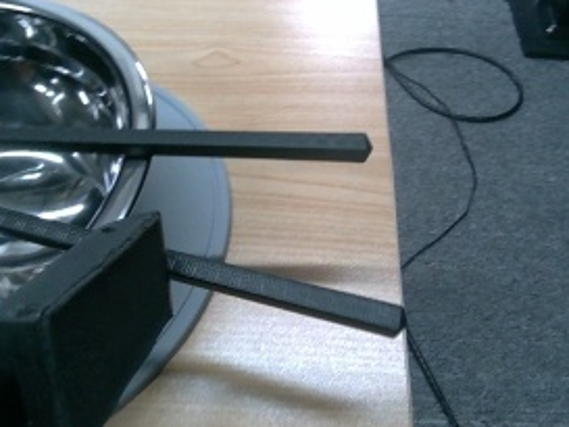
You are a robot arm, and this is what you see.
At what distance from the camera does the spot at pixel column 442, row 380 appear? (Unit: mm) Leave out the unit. 739
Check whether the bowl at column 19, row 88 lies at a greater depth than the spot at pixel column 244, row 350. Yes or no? yes
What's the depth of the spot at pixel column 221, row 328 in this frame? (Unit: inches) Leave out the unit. 5.9
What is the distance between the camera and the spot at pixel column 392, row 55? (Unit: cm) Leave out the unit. 114.2
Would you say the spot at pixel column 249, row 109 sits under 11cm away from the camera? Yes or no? no
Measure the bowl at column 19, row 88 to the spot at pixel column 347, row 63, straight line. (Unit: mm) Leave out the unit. 133
